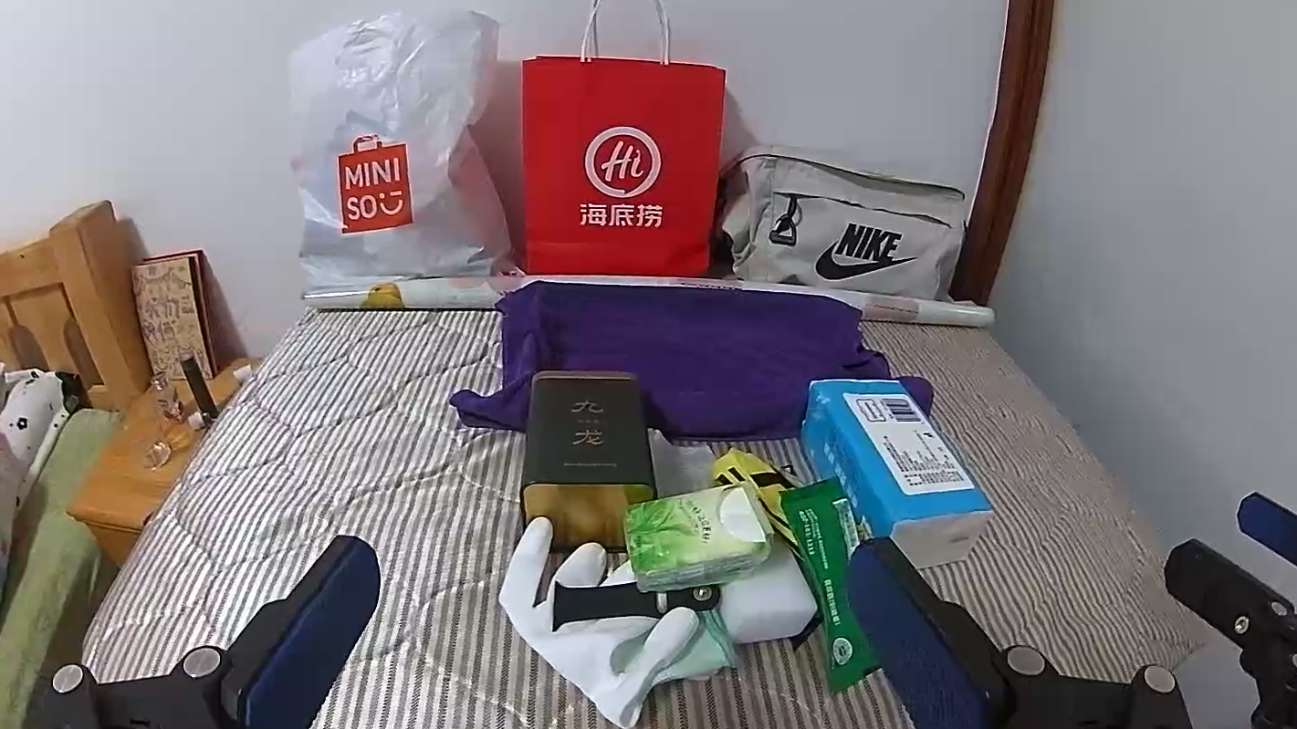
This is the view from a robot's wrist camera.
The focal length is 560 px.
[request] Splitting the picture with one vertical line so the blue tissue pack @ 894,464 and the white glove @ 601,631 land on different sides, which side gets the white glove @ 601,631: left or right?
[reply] left
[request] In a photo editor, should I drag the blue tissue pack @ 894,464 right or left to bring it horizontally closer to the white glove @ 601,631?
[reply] left
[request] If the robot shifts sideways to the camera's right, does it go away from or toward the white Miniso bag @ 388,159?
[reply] away from
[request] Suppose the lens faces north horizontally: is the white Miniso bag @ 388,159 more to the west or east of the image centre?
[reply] west
